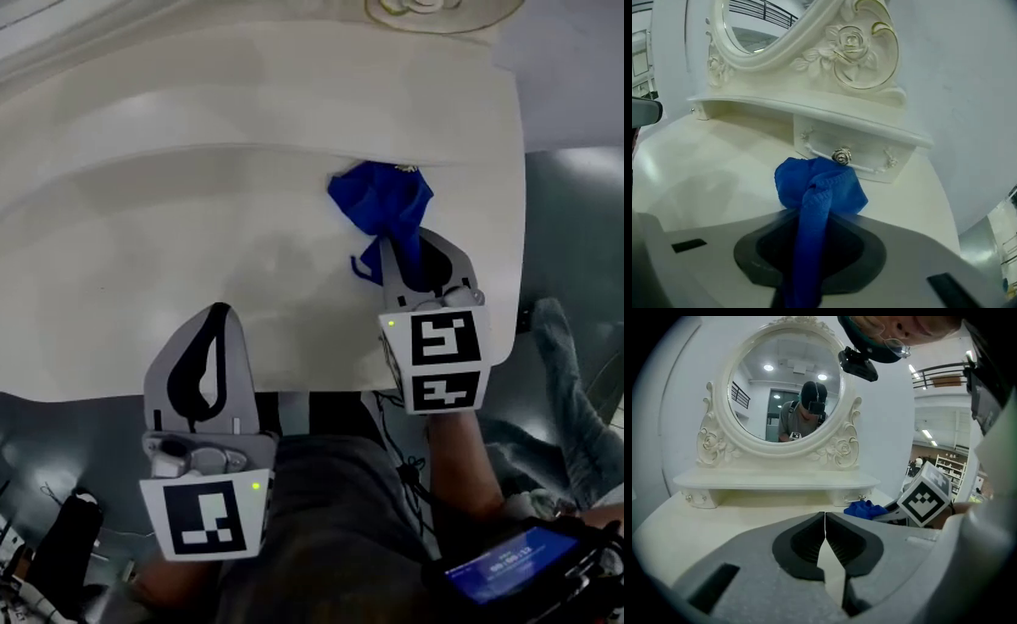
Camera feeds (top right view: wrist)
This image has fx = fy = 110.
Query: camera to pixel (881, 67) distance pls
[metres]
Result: 0.165 m
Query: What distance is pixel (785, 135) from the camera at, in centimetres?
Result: 22.7 cm
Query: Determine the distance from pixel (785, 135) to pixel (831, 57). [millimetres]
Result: 181 mm
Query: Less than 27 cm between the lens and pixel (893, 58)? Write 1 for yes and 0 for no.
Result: 1
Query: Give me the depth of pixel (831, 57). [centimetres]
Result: 18.1 cm
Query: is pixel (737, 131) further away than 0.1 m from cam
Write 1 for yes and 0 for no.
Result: 1
